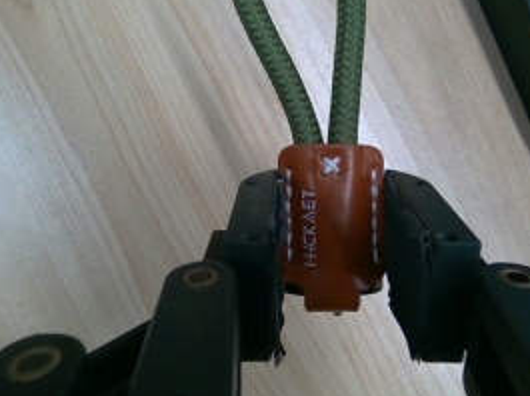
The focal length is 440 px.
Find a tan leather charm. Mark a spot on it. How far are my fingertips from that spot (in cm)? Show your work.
Where the fingertips would meet: pixel (329, 215), depth ≈ 11.2 cm
Tan leather charm: pixel (333, 175), depth ≈ 9.3 cm
Forward = object depth - fingertip depth = 9.3 - 11.2 = -1.9 cm
Right of the fingertips ≈ -0.1 cm
Down from the fingertips ≈ -1.0 cm
Distance = sqrt(forward^2 + right^2 + down^2) = sqrt((-1.9)^2 + (-0.1)^2 + (-1.0)^2) = 2.1 cm
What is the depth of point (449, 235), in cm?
7.7
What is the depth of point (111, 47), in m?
0.187
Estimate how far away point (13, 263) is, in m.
0.183
